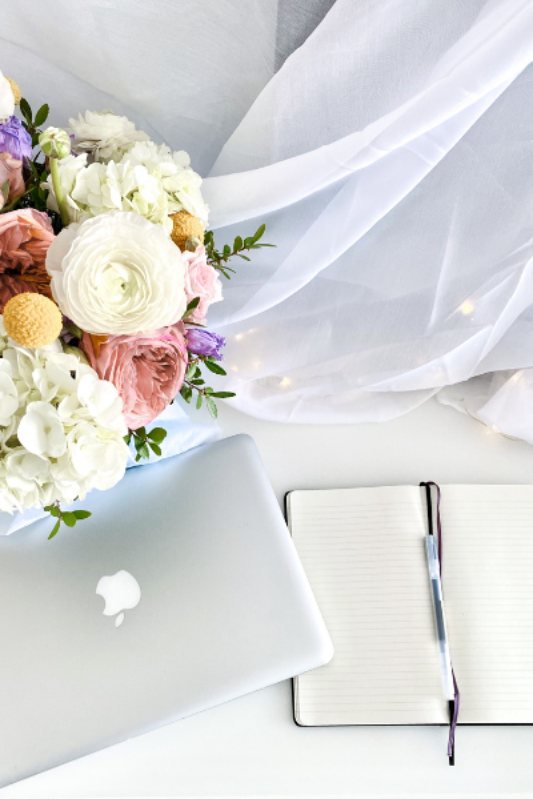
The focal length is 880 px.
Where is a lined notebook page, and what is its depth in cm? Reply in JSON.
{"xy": [368, 606], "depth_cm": 80.4}
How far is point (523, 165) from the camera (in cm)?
69.8
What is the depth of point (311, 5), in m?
0.688
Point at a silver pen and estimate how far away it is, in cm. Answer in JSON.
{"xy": [440, 617], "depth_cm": 79.3}
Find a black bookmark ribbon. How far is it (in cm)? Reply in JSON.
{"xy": [439, 550], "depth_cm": 82.1}
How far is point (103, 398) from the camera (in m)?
0.545
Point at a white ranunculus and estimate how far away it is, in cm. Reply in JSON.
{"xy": [117, 274], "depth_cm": 53.6}
